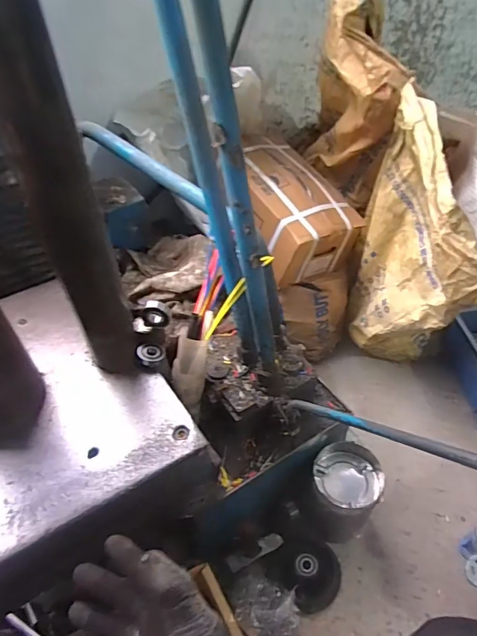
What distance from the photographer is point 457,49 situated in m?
1.609

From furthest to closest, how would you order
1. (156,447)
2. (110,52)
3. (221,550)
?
(110,52) → (221,550) → (156,447)

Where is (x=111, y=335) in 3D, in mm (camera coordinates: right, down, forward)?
(-152, 31, 579)

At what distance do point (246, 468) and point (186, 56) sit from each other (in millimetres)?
544

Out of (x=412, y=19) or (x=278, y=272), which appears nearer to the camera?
(x=278, y=272)

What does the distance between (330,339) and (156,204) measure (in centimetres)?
54.2

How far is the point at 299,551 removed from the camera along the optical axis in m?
0.804

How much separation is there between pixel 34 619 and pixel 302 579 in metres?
0.463

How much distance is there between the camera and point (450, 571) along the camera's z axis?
0.804 m

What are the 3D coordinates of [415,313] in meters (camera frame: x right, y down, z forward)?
(0.386, 0.001, 0.946)

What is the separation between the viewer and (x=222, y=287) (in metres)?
0.661

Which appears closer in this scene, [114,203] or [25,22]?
[25,22]

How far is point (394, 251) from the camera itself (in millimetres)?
1014

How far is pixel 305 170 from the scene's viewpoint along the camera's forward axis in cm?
112.7

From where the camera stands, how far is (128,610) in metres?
0.361

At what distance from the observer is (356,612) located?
2.503 feet

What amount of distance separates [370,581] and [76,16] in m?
1.243

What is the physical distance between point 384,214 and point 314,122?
534 millimetres

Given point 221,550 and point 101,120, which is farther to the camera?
point 101,120

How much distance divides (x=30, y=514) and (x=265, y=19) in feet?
3.823

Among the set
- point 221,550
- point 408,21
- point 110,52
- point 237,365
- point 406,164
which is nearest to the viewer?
point 237,365

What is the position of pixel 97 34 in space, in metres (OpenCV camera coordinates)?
(-0.269, -0.548, 1.041)

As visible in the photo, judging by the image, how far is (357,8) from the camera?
0.900 m
